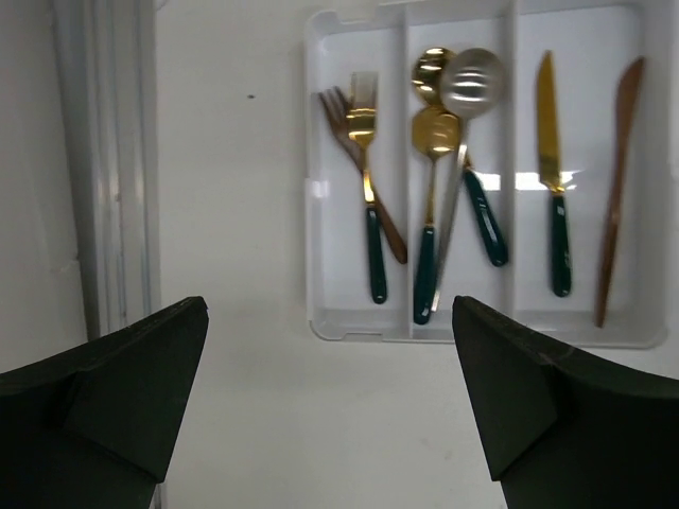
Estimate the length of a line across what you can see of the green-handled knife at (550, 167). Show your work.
Real size ≈ 18.8 cm
Edges: (541, 62), (562, 295)
Size in the image = √((562 − 541)² + (295 − 62)²) = 234 px
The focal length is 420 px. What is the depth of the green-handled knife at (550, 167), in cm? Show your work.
Depth = focal length × real size ÷ size in the image = 420 × 18.8 ÷ 234 = 33.7 cm
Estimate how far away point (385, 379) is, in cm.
37.6
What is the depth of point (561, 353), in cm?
8.9
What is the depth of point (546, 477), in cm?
8.3
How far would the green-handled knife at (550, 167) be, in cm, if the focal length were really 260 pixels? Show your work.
Depth = focal length × real size ÷ size in the image = 260 × 18.8 ÷ 234 = 20.9 cm
